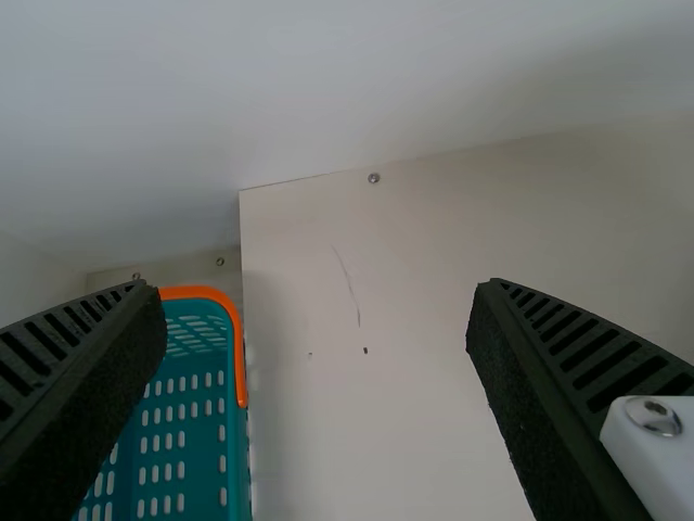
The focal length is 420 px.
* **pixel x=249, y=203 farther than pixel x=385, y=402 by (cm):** 11.7
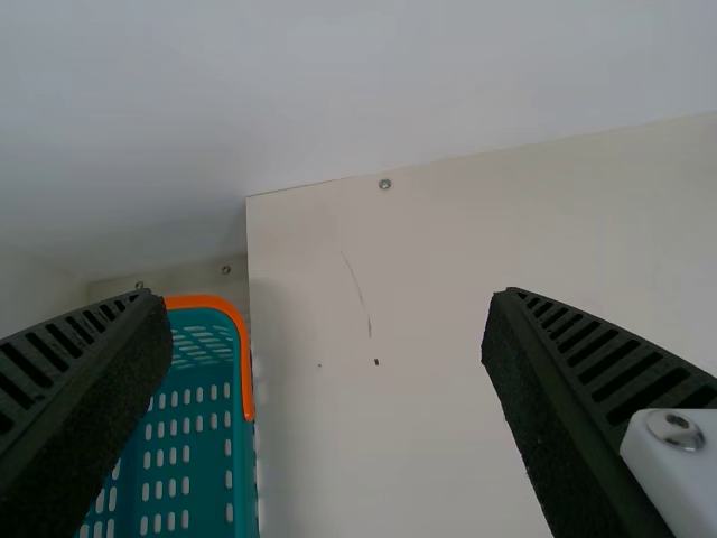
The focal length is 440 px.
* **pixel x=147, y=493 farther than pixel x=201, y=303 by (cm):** 9.3
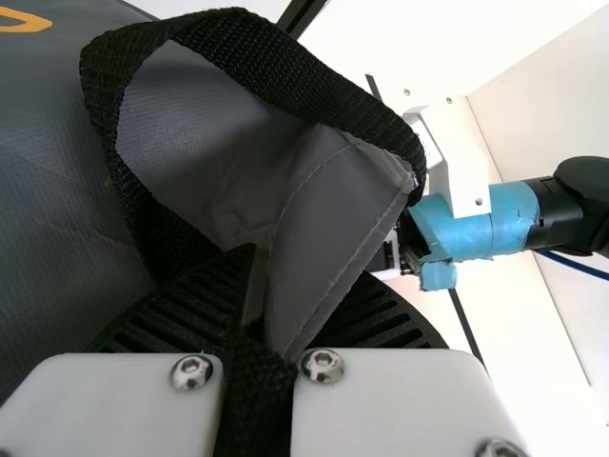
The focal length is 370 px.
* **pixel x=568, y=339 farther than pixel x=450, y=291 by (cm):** 16.4
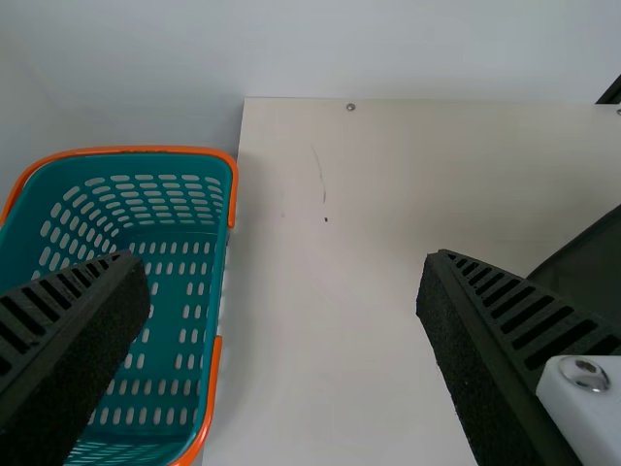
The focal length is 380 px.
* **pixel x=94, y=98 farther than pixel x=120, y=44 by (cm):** 8.6
